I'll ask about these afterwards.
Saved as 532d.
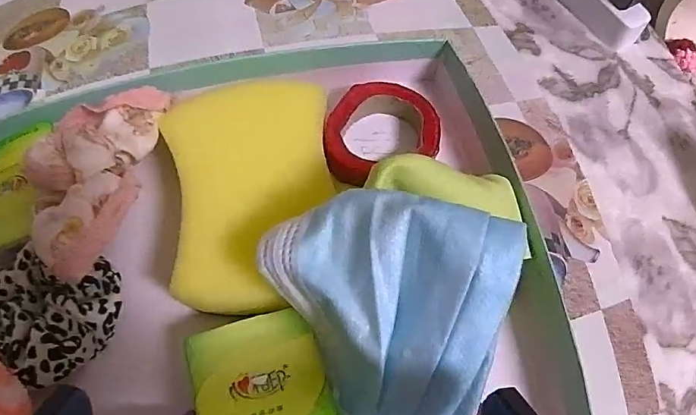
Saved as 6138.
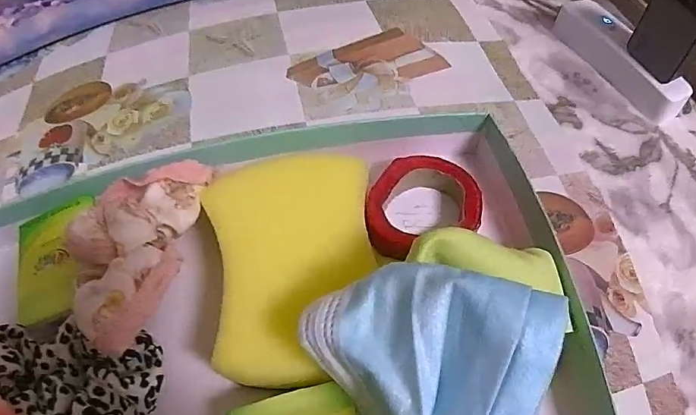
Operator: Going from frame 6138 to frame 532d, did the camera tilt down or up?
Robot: down
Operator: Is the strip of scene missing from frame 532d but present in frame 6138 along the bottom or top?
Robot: top
